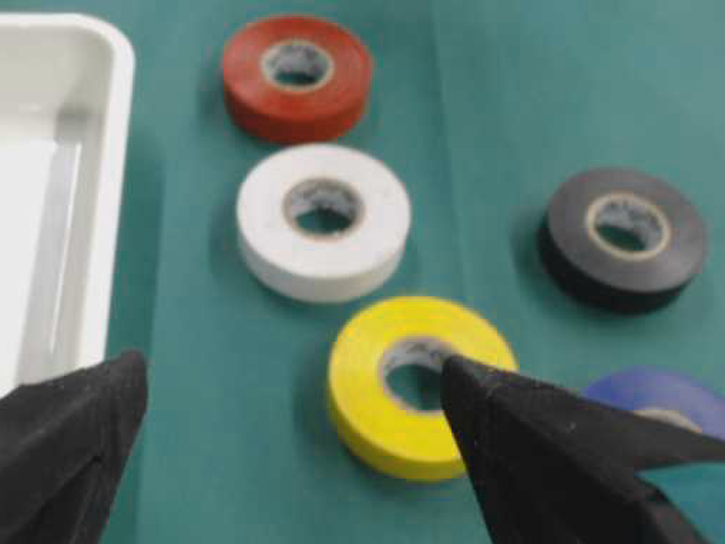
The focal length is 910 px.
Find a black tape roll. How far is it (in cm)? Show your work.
Pixel: (620, 278)
Edge pixels: (547, 214), (701, 266)
Span in the image = √((701 - 547)² + (266 - 214)²) = 163 px
True span ≈ 6.8 cm
Depth = focal length · true span / span in the image = 910 · 6.8 / 163 = 38.0 cm
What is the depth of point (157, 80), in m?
0.46
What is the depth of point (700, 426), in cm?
34.7
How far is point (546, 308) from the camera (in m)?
0.40
